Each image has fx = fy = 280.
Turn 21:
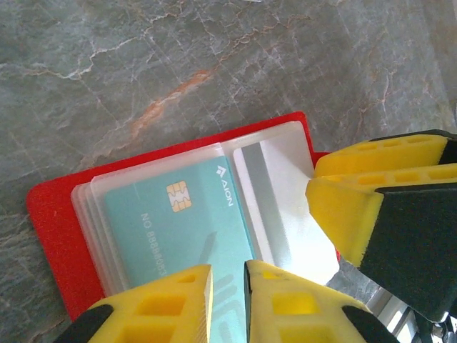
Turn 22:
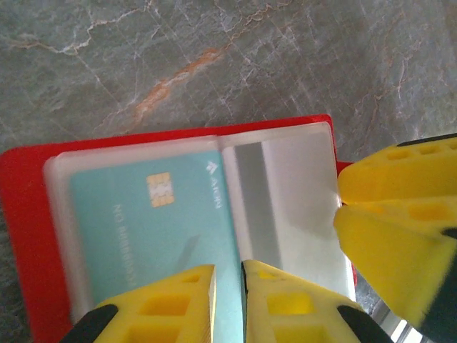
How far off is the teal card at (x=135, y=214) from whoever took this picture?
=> 0.091m
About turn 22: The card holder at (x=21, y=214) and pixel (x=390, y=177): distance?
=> 0.141m
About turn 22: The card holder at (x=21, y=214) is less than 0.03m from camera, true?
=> no
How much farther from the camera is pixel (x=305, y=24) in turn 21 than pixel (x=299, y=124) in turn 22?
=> 0.068m
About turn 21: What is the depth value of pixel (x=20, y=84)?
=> 0.097m
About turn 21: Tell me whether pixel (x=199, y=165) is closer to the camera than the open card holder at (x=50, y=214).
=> no
